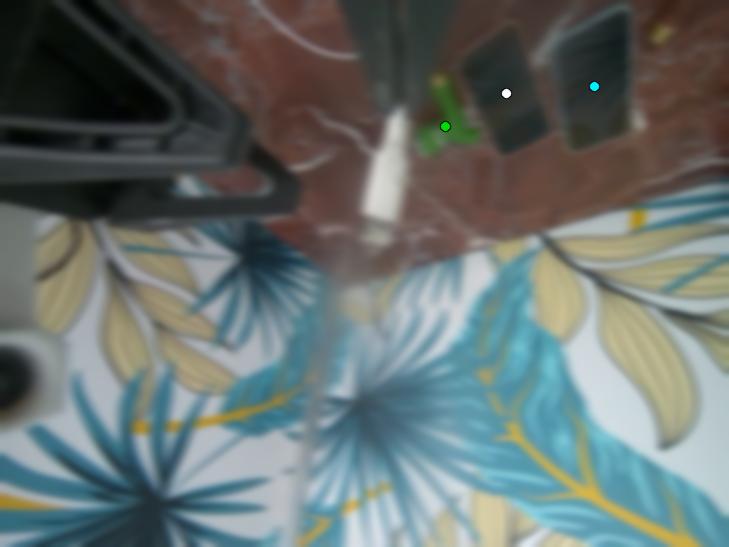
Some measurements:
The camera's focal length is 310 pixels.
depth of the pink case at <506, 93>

Approx. 14.7 in.

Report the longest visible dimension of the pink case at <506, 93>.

Approx. 5.7 in.

